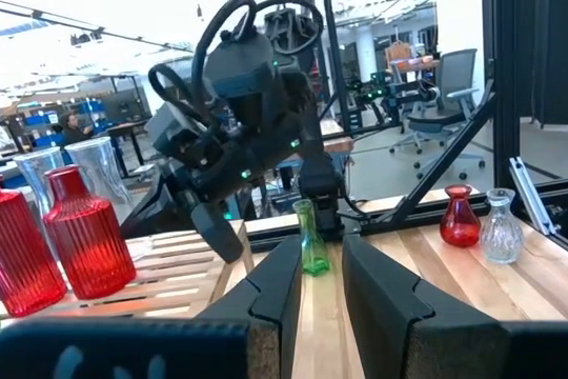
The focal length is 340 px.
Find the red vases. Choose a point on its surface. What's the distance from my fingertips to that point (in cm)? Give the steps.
Where the fingertips would meet: at (326, 252), depth ≈ 11.0 cm
Red vases: at (87, 237), depth ≈ 32.1 cm
Ahead = object depth − fingertip depth = 32.1 − 11.0 = 21.1 cm
Right of the fingertips ≈ -20.6 cm
Down from the fingertips ≈ 2.4 cm
Distance = √(ahead² + right² + down²) = √(21.1² + (-20.6)² + 2.4²) = 29.6 cm
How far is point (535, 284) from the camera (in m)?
0.471
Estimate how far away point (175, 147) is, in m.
0.292
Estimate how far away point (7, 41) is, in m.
4.200
